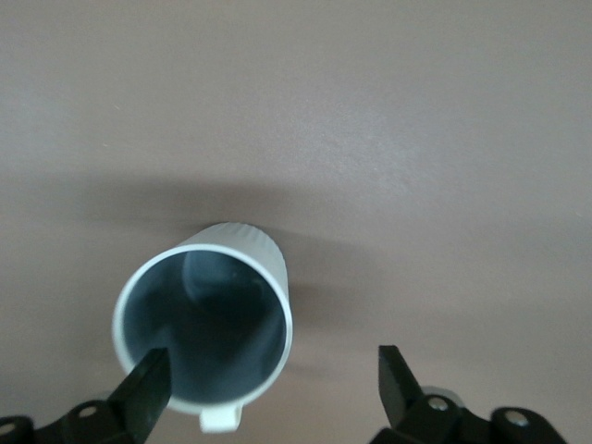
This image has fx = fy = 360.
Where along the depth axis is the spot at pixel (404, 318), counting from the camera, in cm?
About 25.4 cm from the camera.
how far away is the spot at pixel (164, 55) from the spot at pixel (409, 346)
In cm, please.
Straight line: 25.8 cm.
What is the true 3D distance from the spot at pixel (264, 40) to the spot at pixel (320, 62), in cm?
My estimate is 3.9 cm.
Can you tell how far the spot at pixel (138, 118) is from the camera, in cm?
Around 23.2 cm.
